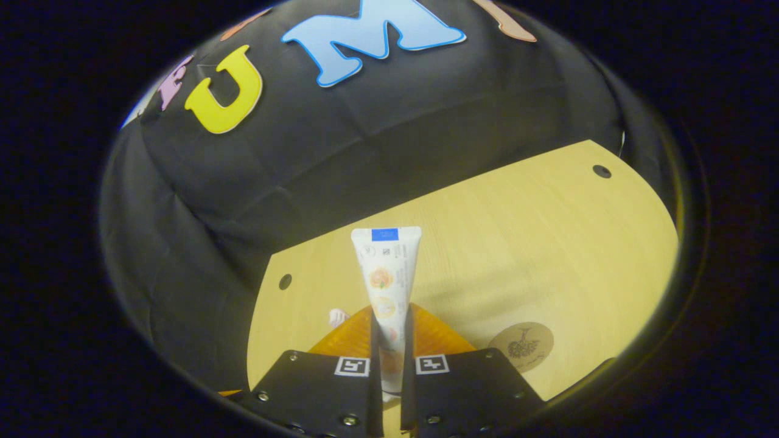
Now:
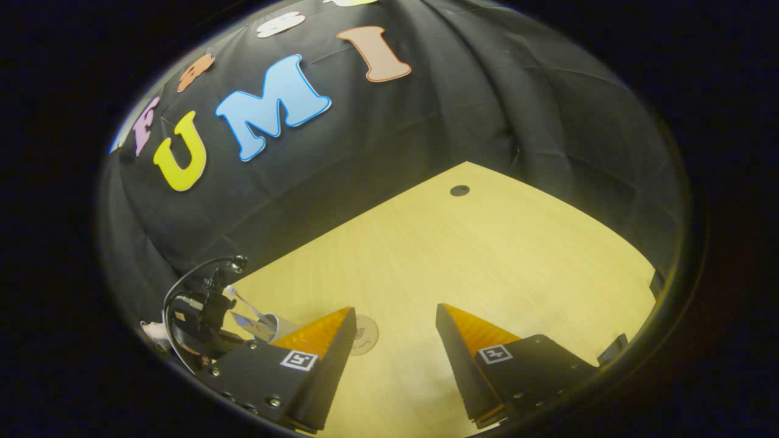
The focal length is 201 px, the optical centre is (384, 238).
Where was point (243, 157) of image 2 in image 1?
[323, 81]
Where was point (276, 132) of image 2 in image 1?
[382, 54]
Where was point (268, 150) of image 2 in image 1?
[366, 74]
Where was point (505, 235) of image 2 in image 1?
[643, 240]
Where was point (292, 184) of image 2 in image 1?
[400, 119]
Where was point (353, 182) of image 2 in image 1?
[483, 131]
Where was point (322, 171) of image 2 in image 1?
[447, 110]
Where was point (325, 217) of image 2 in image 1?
[438, 170]
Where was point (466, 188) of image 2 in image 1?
[607, 171]
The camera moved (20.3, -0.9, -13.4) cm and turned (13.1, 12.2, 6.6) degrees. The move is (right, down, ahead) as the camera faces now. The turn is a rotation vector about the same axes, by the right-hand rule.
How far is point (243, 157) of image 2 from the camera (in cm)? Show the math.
In image 1: (323, 81)
Lens distortion: too large to triangulate
Depth: about 46.5 cm
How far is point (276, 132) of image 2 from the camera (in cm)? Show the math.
In image 1: (382, 54)
Lens distortion: too large to triangulate
Depth: about 44.5 cm
